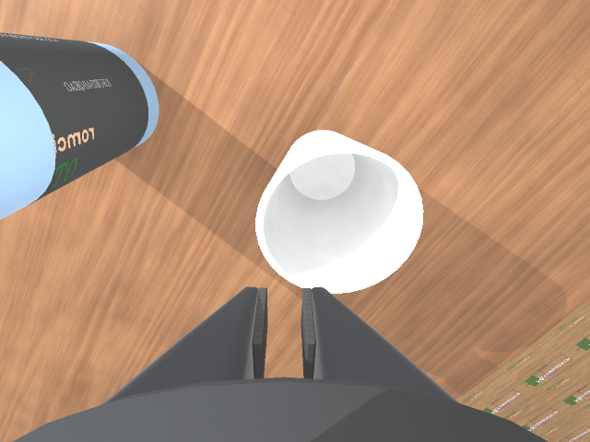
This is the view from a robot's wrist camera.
* **viewer distance to point <63, 189>:** 0.203 metres
* **point-to-point distance the cup at <338, 215>–point <454, 224>:** 0.091 metres
* **depth at the cup at <338, 215>:** 0.186 metres
